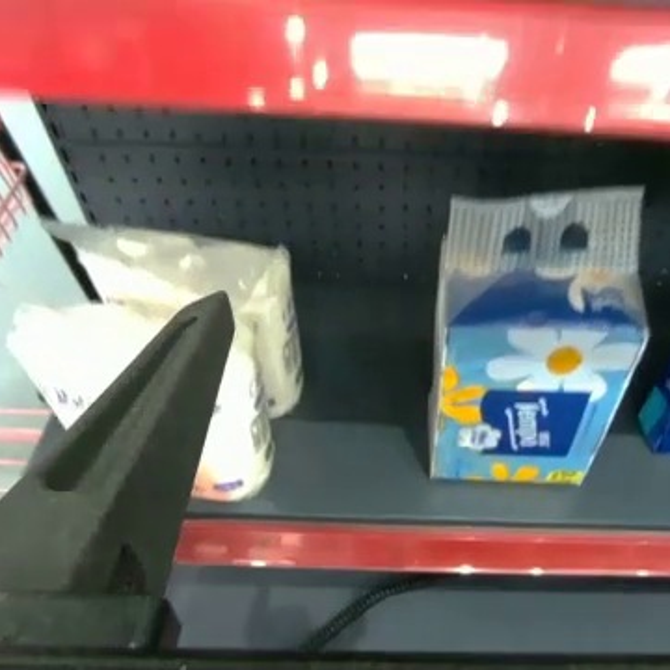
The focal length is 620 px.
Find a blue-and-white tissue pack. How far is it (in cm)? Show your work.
Pixel: (542, 354)
Edges: (437, 330), (647, 337)
Apparent size = √((647 − 437)² + (337 − 330)²) = 210 px
Real size ≈ 14.0 cm
Depth = focal length × real size ÷ apparent size = 620 × 14.0 ÷ 210 = 41.3 cm
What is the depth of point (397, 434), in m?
0.57
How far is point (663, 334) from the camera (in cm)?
65.7
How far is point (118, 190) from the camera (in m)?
0.62
